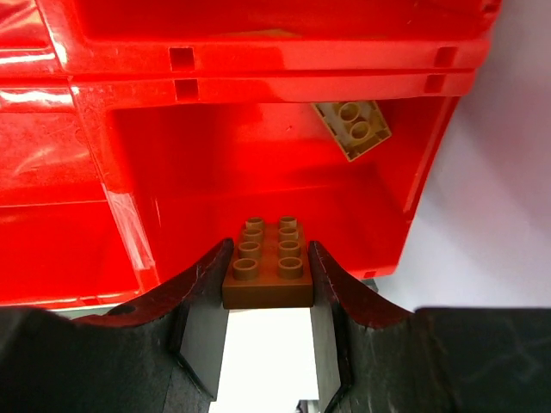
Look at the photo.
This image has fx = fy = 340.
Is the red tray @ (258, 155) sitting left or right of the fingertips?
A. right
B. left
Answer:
B
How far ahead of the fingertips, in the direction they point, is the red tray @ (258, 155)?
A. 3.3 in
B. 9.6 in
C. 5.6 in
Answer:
A
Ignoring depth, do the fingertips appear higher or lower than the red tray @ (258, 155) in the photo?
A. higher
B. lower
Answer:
B
